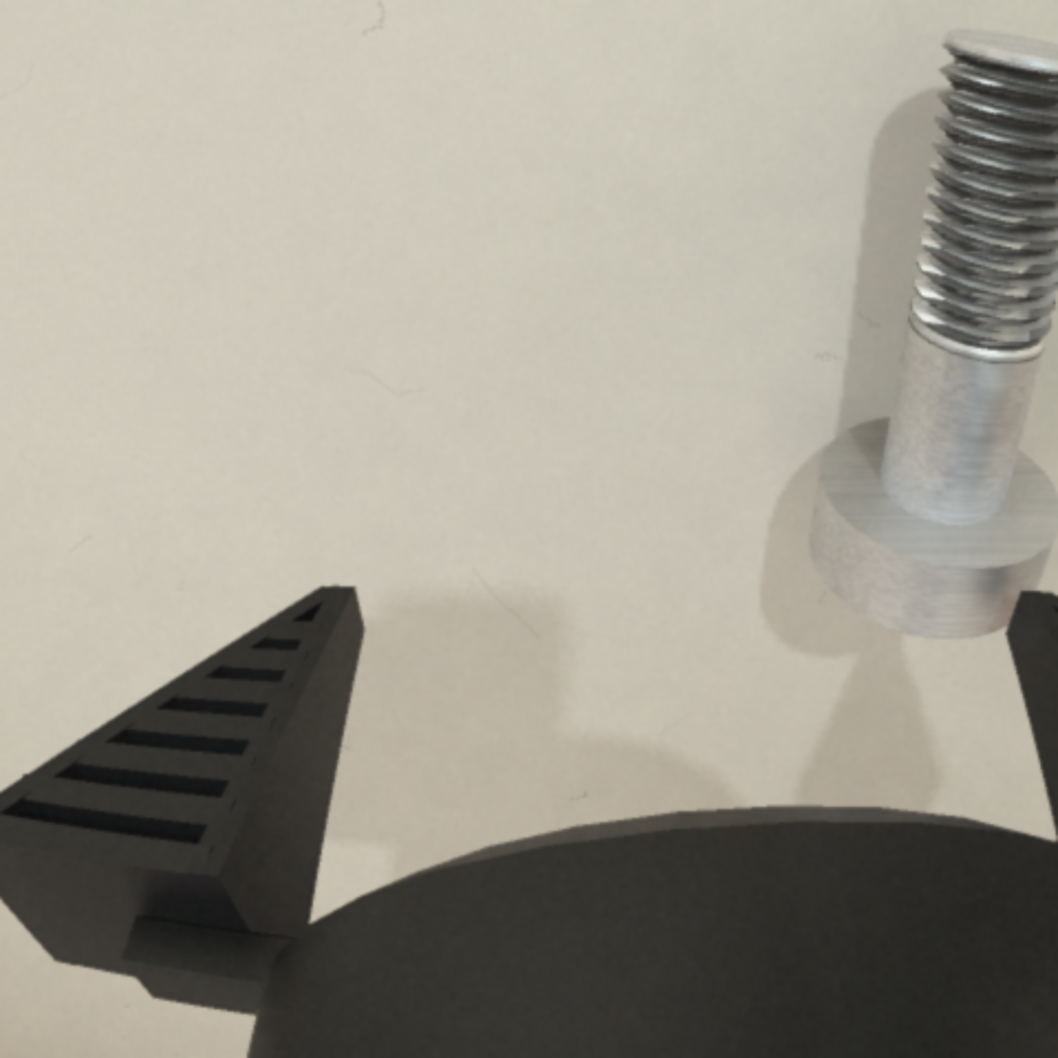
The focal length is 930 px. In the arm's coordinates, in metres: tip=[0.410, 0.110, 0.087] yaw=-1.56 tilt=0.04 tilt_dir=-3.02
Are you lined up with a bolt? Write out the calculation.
Bolt: at (966, 360)
Where the gripper would land: (680, 442)
Error right in the image ≈ 0.033 m
Error up in the image ≈ 0.033 m
Image right, in the arm's axes = (cos(yaw), sin(yaw)) = (cos(-1.56), sin(-1.56)) = (0.011, -1.000)
Image up, in the arm's axes = (-sin(yaw), cos(yaw)) = (1.000, 0.011)
Move = error right × image right + error up × image up = 0.033 × (0.011, -1.000) + 0.033 × (1.000, 0.011) = (0.033, -0.033) m
New position = tip + move = (0.410, 0.110) + (0.033, -0.033) = (0.443, 0.077) m
Distance to move = √(0.033² + (-0.033)²) = 0.047 m
Lined up (within 0.02 m)? 0.047 ≥ 0.02, so no
